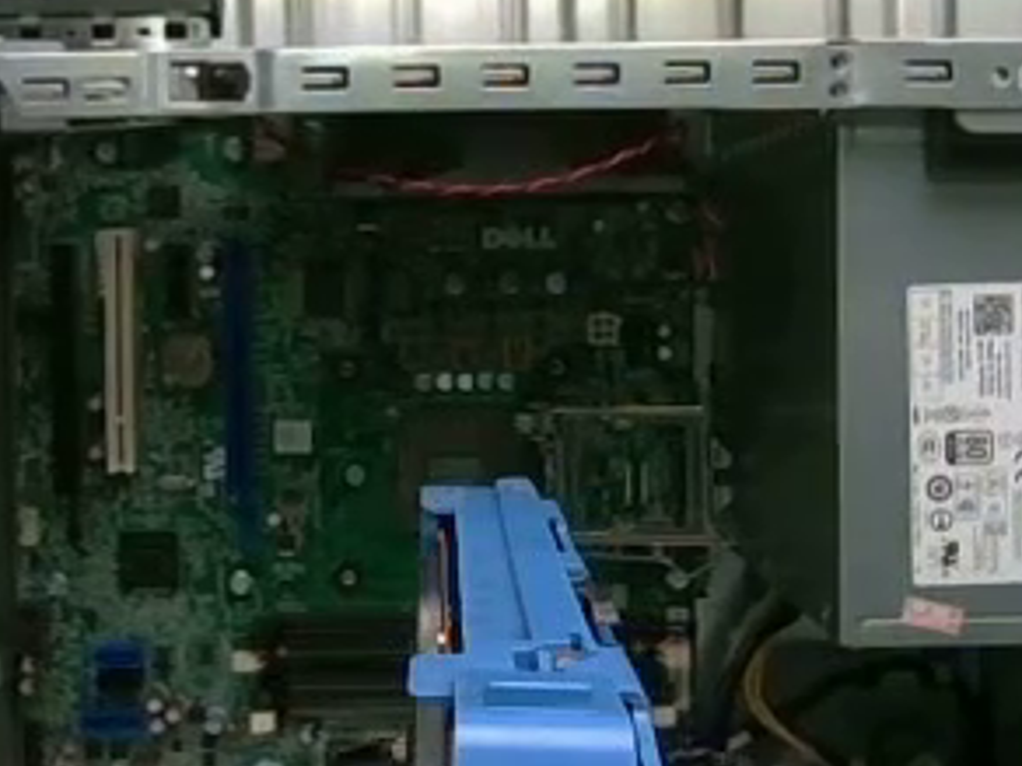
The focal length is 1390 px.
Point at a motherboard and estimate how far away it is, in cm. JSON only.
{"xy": [281, 330], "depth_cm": 49.2}
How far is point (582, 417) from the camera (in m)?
0.490
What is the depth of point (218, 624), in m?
0.494
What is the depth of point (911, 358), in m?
0.353
